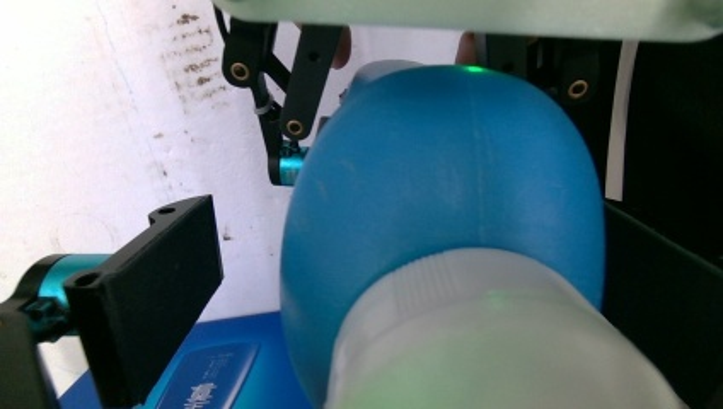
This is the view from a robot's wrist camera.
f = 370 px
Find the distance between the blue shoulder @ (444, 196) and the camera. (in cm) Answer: 6.4
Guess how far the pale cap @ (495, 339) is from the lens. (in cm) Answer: 4.4
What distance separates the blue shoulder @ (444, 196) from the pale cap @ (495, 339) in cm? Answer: 2.7
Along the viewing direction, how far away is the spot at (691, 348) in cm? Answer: 6.7
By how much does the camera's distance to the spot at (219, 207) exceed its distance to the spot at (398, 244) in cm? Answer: 26.1
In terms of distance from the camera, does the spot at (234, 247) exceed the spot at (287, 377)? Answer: Yes
